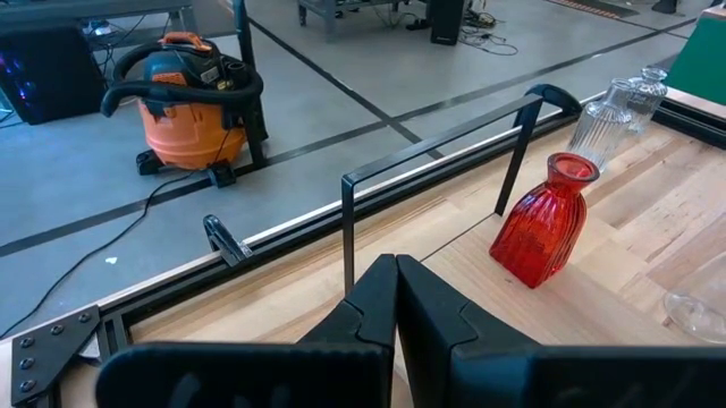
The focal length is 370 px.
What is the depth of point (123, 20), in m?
2.48
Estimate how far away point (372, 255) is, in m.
0.41
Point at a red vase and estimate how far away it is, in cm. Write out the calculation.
Location: (535, 241)
Edges: (517, 276), (583, 157)
Size in the image = √((583 - 517)² + (276 - 157)²) = 136 px
Actual size ≈ 11.6 cm
Depth = focal length × actual size / size in the image = 370 × 11.6 / 136 = 31.6 cm
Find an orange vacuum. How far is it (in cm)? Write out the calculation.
Location: (197, 91)
Edges: (177, 167), (198, 36)
Size in the image = √((198 - 177)² + (167 - 36)²) = 133 px
Actual size ≈ 60.3 cm
Depth = focal length × actual size / size in the image = 370 × 60.3 / 133 = 167.8 cm
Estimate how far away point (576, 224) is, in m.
0.30
